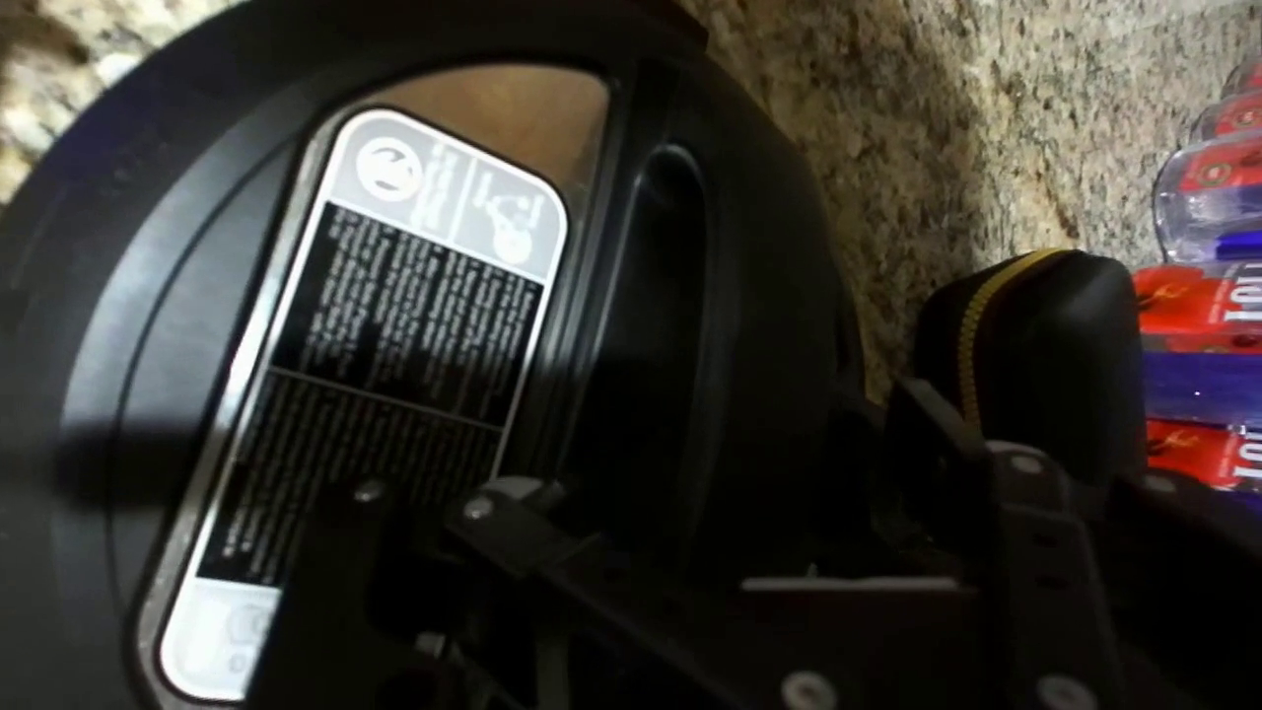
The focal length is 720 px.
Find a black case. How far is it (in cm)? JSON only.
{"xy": [1045, 366], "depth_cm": 26.2}
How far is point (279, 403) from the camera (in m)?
0.115
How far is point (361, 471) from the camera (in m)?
0.120
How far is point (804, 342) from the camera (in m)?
0.123
